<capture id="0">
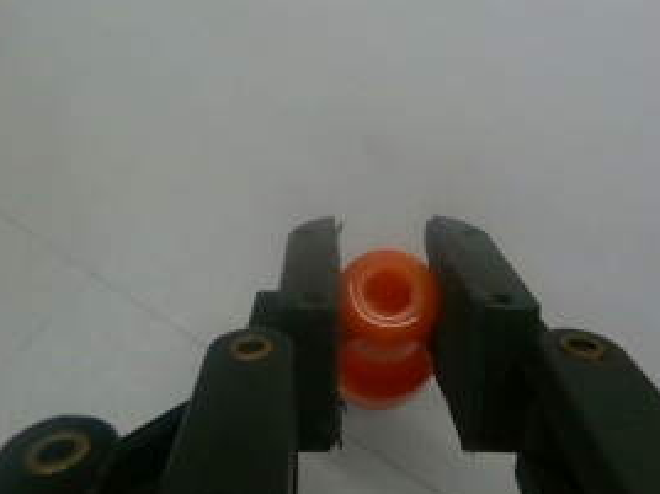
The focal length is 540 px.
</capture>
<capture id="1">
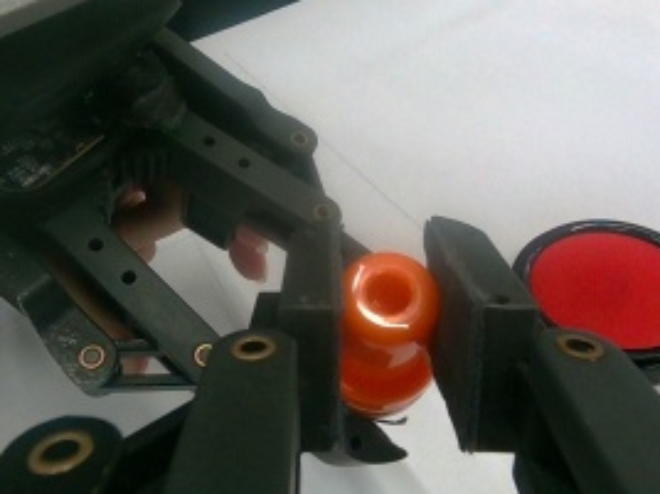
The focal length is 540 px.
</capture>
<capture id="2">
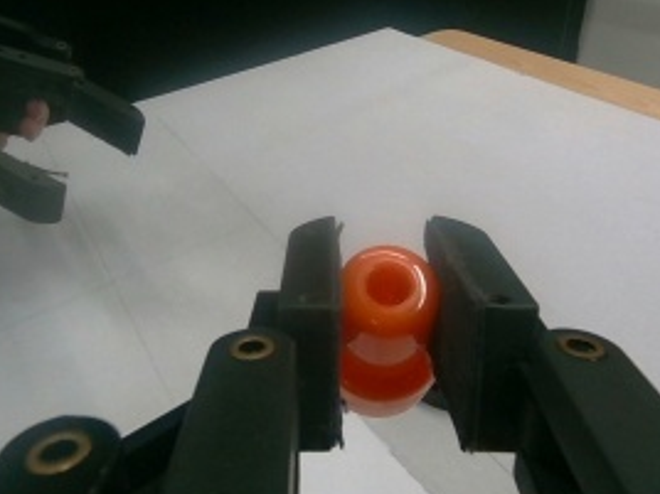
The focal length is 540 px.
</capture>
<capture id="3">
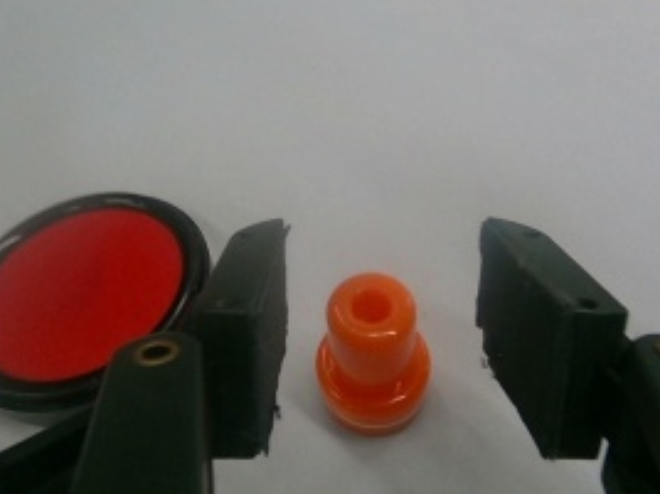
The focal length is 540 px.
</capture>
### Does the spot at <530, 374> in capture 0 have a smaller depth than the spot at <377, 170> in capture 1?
Yes.

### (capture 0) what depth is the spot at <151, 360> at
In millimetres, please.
144 millimetres.

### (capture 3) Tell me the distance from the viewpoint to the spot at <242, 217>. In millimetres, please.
167 millimetres.

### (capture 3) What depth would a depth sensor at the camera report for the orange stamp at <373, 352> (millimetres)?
104 millimetres.

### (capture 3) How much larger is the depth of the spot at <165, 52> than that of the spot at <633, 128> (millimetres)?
58 millimetres.

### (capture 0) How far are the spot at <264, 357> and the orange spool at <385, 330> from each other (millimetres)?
27 millimetres.

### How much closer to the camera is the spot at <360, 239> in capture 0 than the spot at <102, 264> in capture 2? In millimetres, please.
155 millimetres.

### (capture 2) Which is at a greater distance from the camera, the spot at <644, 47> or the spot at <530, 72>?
The spot at <644, 47>.

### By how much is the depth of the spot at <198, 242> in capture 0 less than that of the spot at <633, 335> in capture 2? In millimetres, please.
75 millimetres.

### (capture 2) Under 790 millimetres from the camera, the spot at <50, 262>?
Yes.

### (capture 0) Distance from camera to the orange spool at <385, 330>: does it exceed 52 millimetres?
Yes.

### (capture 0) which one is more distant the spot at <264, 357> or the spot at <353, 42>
The spot at <353, 42>.

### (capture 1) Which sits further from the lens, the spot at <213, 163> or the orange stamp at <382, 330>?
The spot at <213, 163>.

